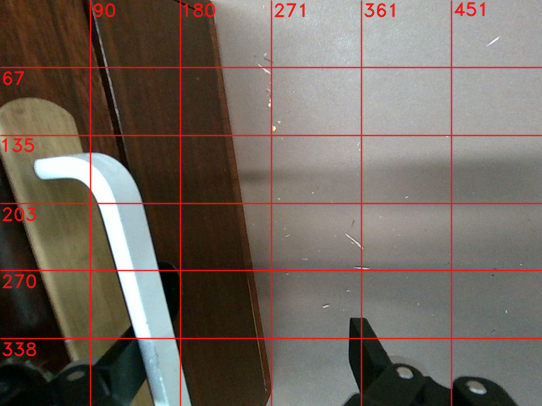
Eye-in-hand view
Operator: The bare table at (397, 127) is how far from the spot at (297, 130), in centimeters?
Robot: 6.9 centimetres
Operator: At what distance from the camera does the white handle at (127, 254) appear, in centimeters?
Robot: 11.0 centimetres
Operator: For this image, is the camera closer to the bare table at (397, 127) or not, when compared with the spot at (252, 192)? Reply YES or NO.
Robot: YES
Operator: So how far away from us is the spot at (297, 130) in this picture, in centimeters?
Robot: 23.9 centimetres
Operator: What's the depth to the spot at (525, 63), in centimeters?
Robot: 18.3 centimetres
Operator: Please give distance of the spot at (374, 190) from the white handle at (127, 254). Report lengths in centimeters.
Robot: 17.5 centimetres
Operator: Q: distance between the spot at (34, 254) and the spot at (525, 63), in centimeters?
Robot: 25.5 centimetres
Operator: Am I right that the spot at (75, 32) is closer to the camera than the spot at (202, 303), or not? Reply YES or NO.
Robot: YES
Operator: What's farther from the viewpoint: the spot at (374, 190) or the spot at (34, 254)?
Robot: the spot at (374, 190)
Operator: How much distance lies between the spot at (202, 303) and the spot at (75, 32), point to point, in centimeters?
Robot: 16.4 centimetres
